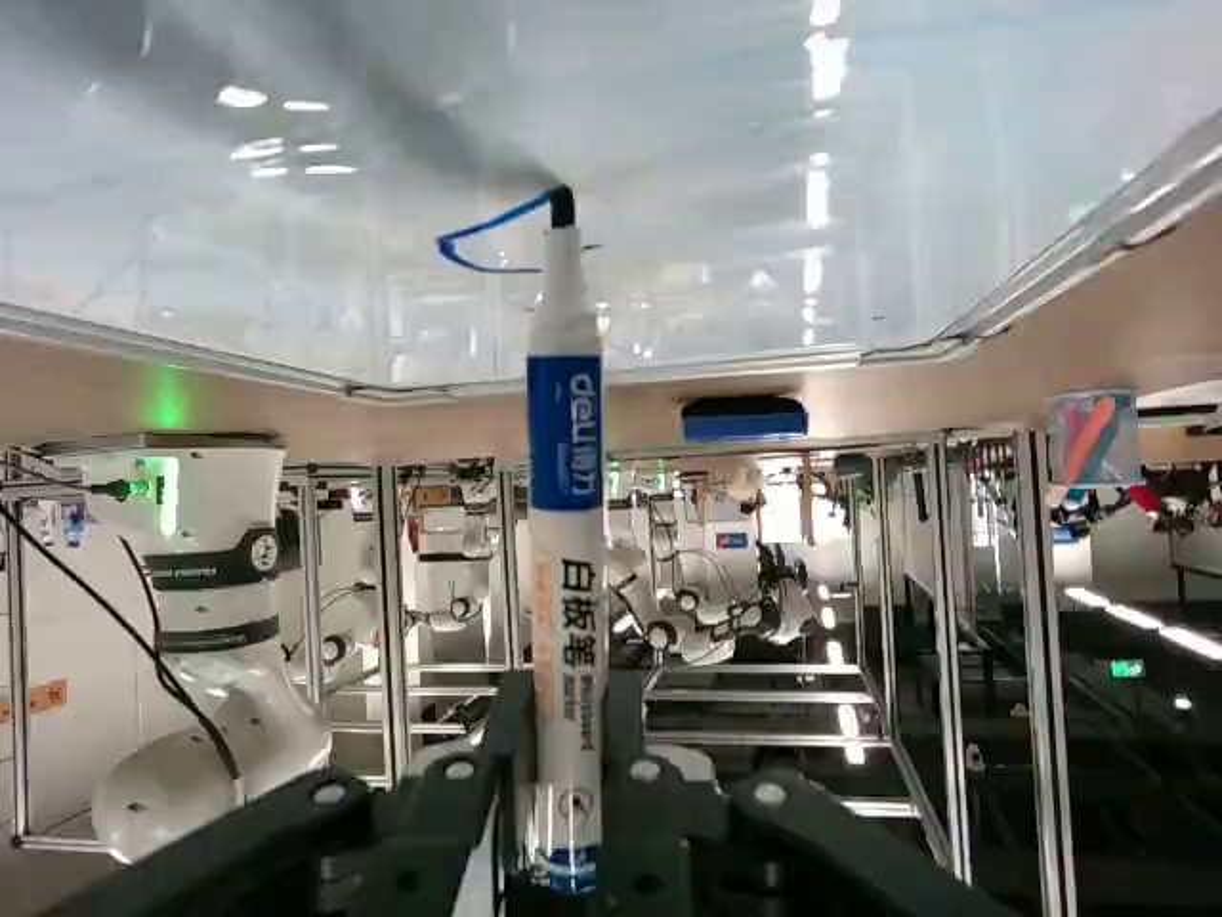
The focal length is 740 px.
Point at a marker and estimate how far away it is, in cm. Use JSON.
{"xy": [566, 348], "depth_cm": 12.9}
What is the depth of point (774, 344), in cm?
31.8
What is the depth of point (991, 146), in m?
0.130
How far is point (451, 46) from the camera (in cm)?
8.8
